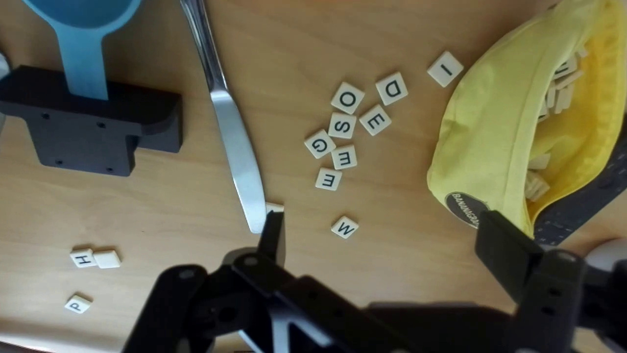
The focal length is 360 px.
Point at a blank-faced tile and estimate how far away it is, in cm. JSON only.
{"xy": [107, 259], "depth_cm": 33.4}
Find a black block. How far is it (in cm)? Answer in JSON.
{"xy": [92, 142], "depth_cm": 21.8}
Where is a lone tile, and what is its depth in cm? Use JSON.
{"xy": [344, 228], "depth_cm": 32.9}
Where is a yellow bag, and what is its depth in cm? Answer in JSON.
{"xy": [475, 127], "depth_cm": 24.8}
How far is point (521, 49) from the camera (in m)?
0.21
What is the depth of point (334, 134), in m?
0.27
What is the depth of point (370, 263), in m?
0.36
